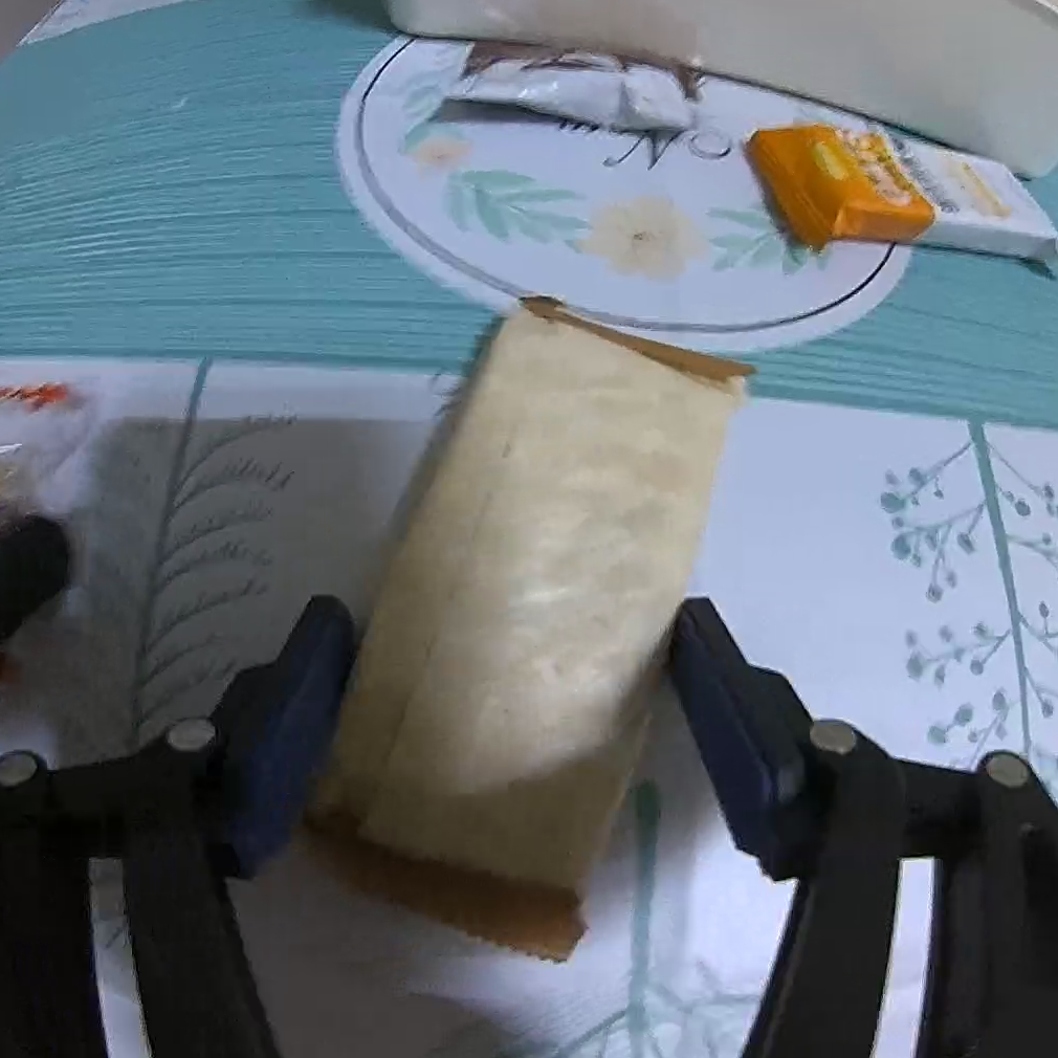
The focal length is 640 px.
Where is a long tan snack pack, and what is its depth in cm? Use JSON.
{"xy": [493, 720], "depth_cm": 10.3}
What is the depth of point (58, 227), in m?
0.174
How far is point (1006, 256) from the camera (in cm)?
17.3
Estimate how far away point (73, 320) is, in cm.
15.6
